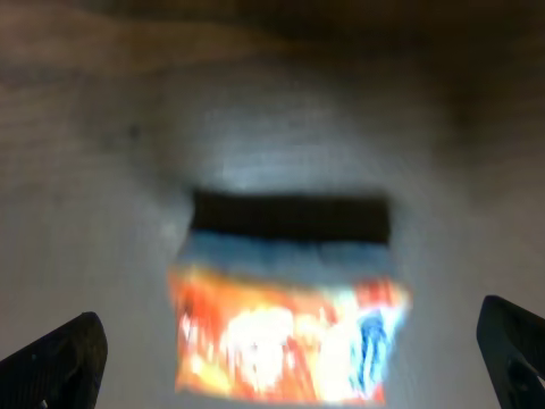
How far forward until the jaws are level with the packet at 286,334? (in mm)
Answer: 11 mm.
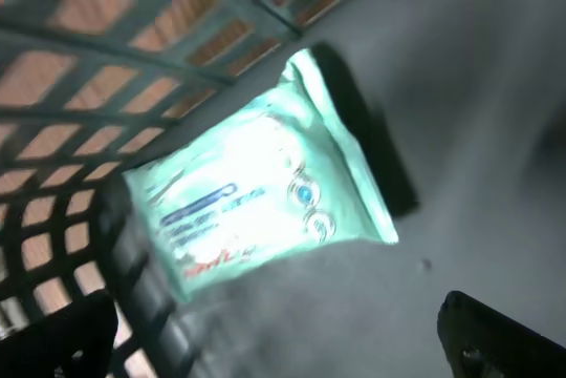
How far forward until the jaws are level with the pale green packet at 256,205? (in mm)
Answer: 62 mm.
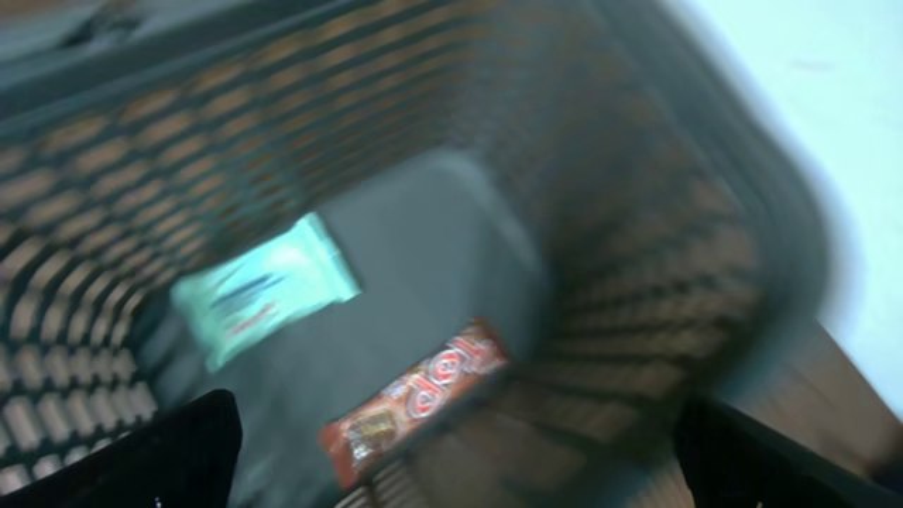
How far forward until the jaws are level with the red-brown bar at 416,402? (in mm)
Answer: 227 mm.
